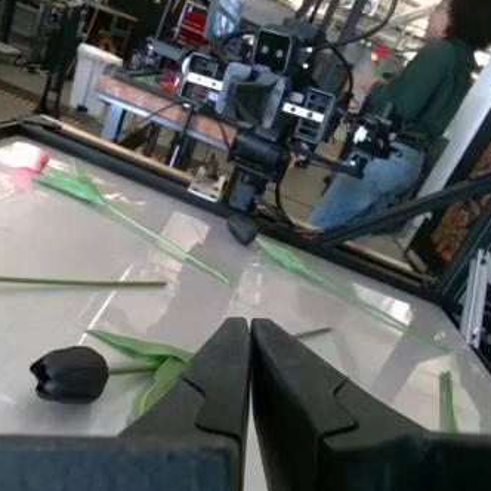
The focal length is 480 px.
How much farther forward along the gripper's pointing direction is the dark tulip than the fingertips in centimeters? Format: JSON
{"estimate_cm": 15.3}

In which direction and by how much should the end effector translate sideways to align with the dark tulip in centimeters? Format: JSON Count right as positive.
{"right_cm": -9.3}

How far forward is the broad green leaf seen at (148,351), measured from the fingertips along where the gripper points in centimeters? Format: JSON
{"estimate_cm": 22.4}

